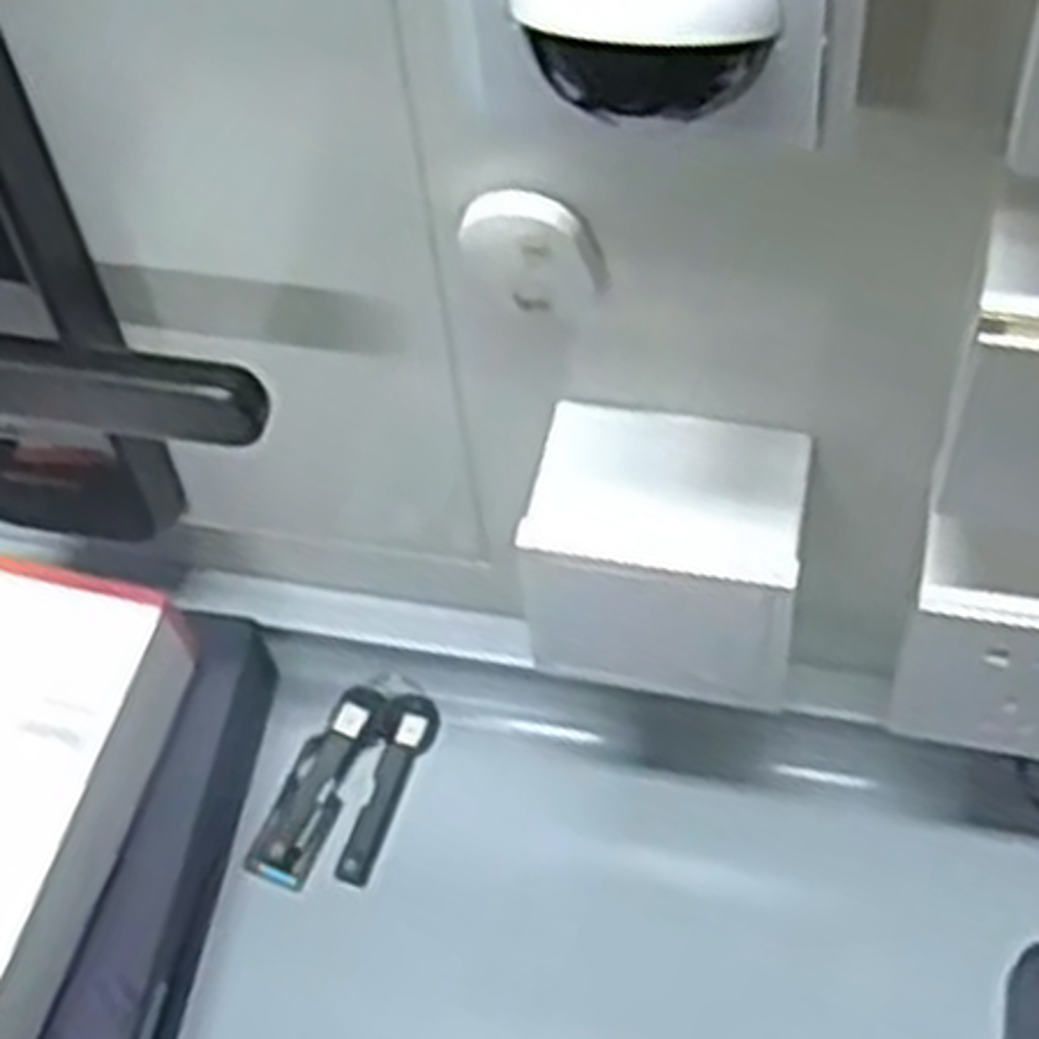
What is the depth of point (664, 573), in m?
0.558
